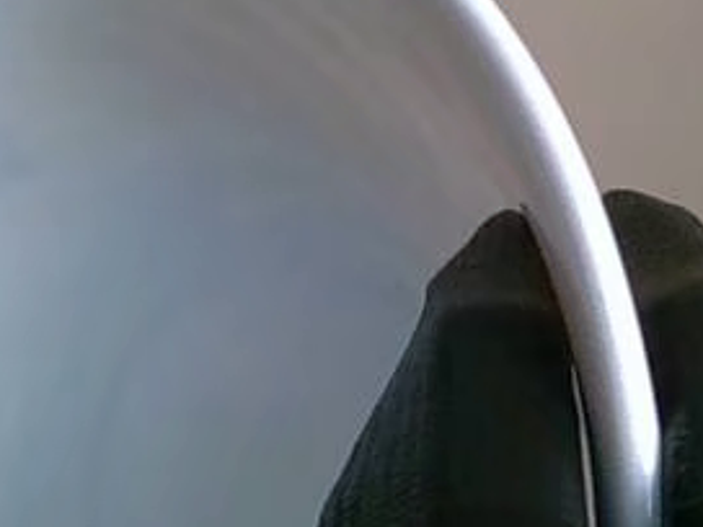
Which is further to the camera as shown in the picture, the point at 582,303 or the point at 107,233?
the point at 107,233

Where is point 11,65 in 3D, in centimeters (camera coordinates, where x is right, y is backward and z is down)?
(-4.3, -13.6, -2.5)

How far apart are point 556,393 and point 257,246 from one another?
79 mm

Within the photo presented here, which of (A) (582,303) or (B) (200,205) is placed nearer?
(A) (582,303)

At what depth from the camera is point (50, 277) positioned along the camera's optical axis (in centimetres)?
15.1

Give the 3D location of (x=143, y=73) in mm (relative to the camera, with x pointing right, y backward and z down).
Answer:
(-26, -135, -24)

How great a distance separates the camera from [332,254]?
0.13 m

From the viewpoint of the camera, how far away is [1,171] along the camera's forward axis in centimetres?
14.5

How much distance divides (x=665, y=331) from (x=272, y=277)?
78 millimetres

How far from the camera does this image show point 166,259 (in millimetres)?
147

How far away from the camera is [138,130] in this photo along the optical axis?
14.1 cm

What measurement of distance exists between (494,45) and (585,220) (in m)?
0.02

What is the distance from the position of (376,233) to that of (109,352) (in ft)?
0.15

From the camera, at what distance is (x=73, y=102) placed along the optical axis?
13.9cm

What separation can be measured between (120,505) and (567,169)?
0.10 metres

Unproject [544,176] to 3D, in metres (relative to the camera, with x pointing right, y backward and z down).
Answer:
(0.013, -0.071, -0.006)

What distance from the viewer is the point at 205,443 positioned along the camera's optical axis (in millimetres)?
146

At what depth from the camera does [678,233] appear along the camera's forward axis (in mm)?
76

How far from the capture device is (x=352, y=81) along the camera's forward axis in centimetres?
11.8
